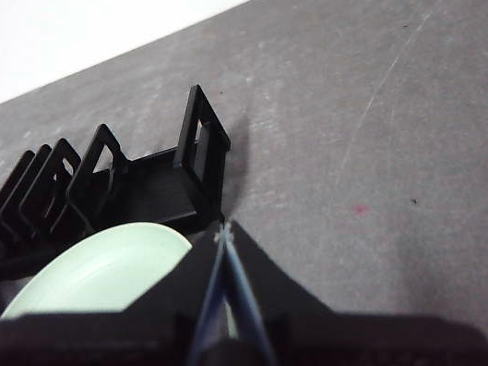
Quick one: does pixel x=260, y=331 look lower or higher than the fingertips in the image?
lower

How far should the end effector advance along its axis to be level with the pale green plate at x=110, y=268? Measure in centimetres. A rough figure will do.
20 centimetres

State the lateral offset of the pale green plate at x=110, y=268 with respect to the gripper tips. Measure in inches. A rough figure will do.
left 4 inches

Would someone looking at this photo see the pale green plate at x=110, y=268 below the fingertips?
yes

